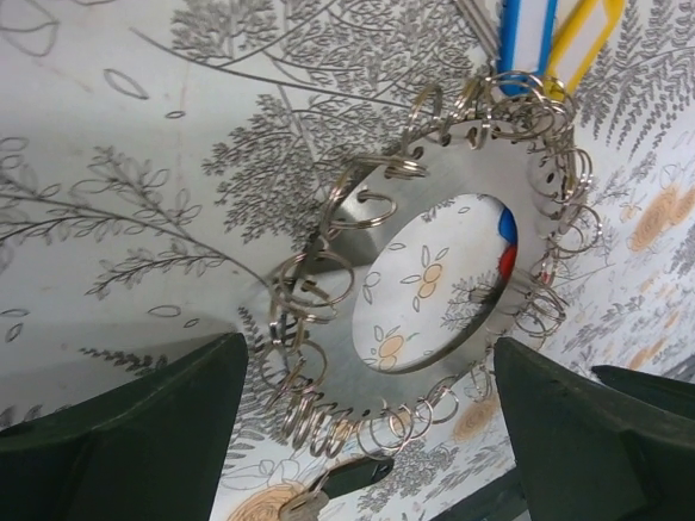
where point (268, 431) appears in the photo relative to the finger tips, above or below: below
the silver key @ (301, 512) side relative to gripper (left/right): left
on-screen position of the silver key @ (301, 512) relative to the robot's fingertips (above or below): below
